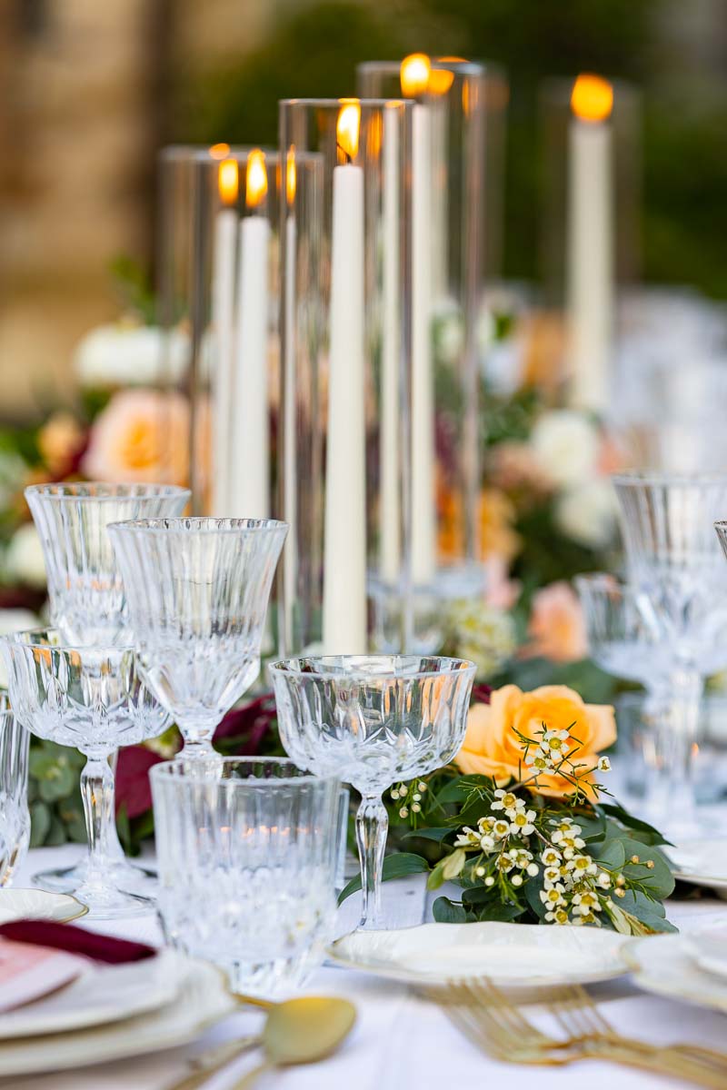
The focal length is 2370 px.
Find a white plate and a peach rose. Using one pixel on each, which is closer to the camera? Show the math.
White plate: pixel (485, 953), depth: about 107.1 cm
Peach rose: pixel (529, 721), depth: about 119.4 cm
Compare the depths: 107.1 < 119.4
Closer to the camera: white plate
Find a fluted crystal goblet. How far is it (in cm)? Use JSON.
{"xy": [94, 592], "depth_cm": 122.5}
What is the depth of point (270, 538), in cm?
111.8
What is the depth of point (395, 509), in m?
1.40
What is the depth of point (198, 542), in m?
1.09
